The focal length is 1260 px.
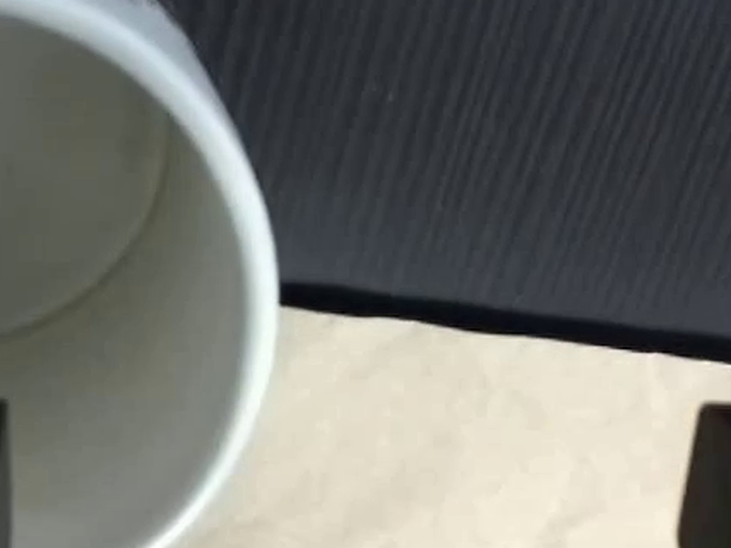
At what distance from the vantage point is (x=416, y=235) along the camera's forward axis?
0.283 metres

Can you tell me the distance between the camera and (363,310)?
28.6 cm

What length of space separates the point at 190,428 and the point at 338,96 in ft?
0.346

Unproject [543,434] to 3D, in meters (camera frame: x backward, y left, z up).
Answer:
(-0.309, -0.040, -0.038)

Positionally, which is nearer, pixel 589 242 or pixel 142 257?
pixel 142 257

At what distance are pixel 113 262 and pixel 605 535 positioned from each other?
5.70 inches

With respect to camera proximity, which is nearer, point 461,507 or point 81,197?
point 81,197

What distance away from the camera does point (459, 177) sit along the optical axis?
281mm

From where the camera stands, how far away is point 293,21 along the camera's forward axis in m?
0.257

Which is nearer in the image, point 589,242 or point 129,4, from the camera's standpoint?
point 129,4

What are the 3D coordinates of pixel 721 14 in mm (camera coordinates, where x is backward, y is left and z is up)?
(-284, -72, 54)

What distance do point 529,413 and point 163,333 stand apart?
121 millimetres

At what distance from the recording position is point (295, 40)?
259 millimetres

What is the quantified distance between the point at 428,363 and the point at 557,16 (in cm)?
8.0

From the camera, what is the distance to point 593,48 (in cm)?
27.9

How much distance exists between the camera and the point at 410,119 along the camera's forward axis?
27.2 centimetres

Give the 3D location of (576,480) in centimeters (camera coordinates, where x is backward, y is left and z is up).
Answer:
(-31.6, -4.9, -5.0)

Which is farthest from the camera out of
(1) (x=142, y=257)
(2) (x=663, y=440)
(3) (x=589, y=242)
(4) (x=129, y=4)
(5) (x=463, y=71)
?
(2) (x=663, y=440)

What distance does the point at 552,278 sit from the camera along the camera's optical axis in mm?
296

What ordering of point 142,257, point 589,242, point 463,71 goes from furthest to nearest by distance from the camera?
point 589,242, point 463,71, point 142,257

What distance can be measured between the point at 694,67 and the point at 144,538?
171 mm

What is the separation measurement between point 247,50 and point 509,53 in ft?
0.182

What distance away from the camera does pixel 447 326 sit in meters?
0.293
